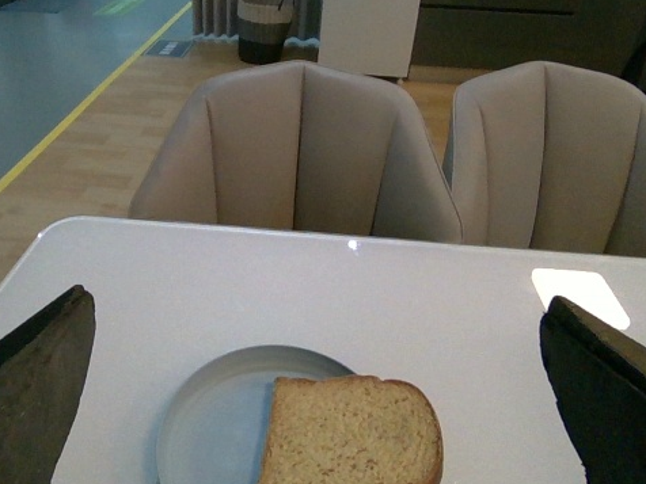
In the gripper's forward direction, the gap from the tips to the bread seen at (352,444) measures 16 centimeters.
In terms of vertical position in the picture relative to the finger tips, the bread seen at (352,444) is further down.
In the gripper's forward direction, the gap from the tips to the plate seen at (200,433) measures 19 centimeters.
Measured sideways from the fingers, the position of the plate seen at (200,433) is 6 centimeters to the left.
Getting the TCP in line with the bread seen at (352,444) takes 5 centimeters to the right and 27 centimeters down.
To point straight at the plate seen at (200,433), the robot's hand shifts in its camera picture down.
